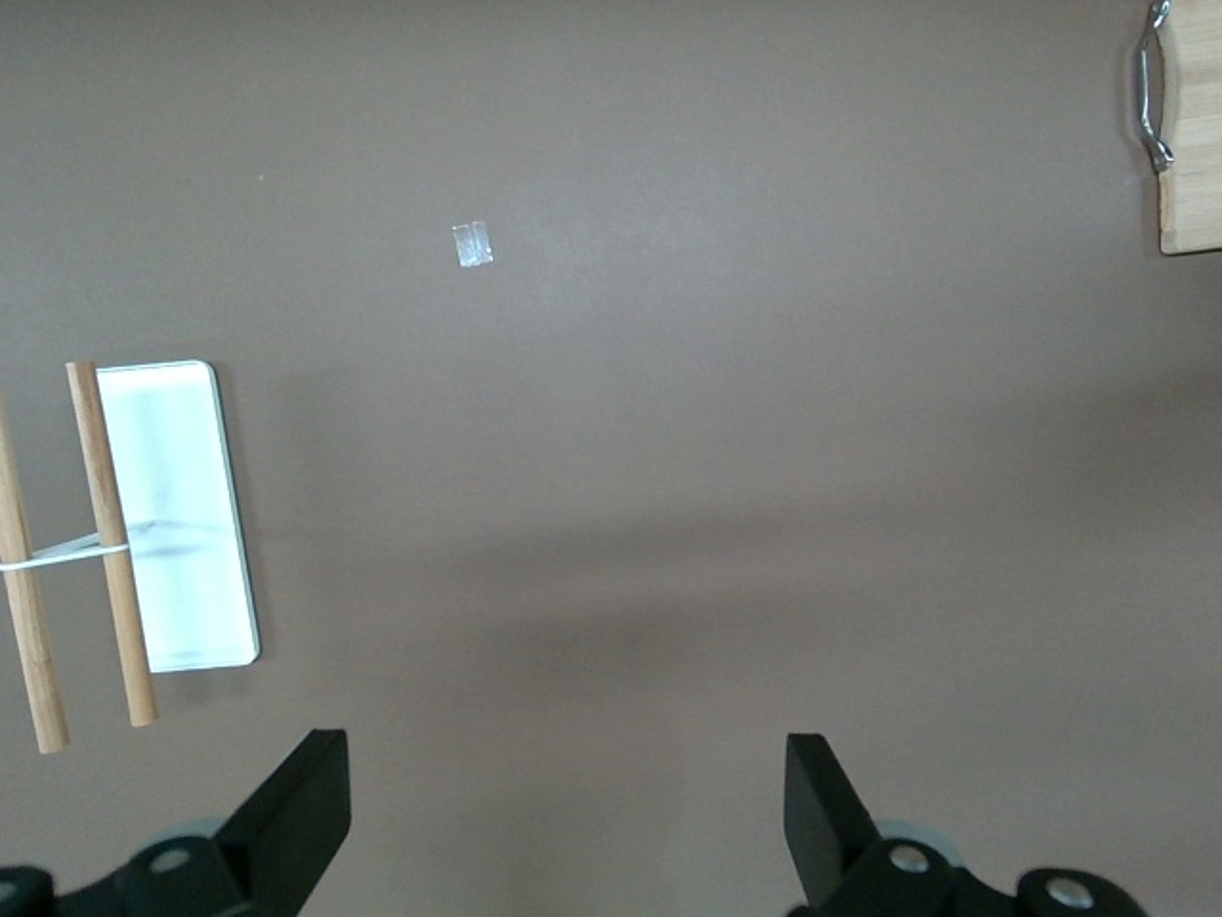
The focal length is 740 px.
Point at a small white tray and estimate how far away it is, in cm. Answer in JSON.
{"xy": [163, 405], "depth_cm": 56.1}
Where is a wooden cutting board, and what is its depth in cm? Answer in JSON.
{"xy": [1190, 37], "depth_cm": 52.3}
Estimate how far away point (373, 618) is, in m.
0.588
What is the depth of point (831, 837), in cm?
11.6
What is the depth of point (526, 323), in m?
0.556
